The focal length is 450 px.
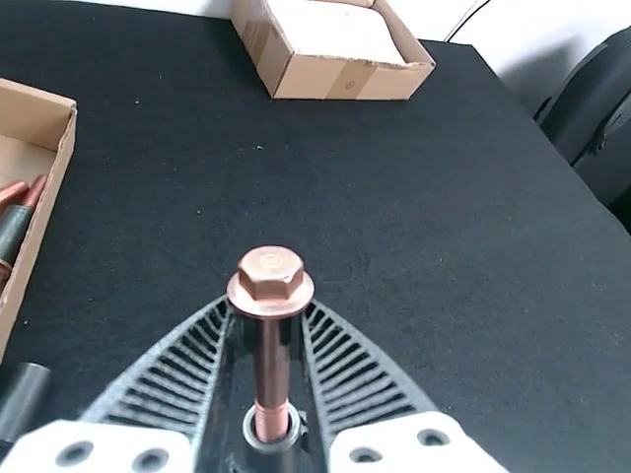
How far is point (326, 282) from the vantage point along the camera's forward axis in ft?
1.060

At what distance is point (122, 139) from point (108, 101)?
1.39 inches

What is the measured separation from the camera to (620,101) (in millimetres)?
634

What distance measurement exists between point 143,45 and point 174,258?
0.197m

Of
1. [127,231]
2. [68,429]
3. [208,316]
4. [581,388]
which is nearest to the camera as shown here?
[68,429]

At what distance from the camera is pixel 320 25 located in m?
0.408

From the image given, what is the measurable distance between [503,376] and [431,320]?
0.233 ft

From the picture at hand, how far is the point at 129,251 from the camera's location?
0.271m

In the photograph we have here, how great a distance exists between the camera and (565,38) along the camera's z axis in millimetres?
653

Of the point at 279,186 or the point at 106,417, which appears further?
the point at 279,186

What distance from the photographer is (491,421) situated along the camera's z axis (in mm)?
321

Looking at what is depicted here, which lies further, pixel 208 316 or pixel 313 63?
pixel 313 63

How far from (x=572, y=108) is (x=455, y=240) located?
38.8 centimetres

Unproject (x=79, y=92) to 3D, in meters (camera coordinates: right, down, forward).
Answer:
(-0.159, -0.096, 0.316)

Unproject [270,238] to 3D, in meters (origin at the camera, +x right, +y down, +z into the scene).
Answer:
(-0.025, 0.007, 0.322)

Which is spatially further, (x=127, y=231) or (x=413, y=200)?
(x=413, y=200)

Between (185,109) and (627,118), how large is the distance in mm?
636

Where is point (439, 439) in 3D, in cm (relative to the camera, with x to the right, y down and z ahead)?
(2.3, 3.6, 7.6)

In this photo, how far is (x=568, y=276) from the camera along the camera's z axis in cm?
45.6

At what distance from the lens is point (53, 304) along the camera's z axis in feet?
0.778

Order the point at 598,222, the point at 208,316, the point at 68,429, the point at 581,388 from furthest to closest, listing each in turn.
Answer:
the point at 598,222
the point at 581,388
the point at 208,316
the point at 68,429

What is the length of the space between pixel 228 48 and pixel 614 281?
1.550 ft

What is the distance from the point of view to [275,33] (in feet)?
1.244
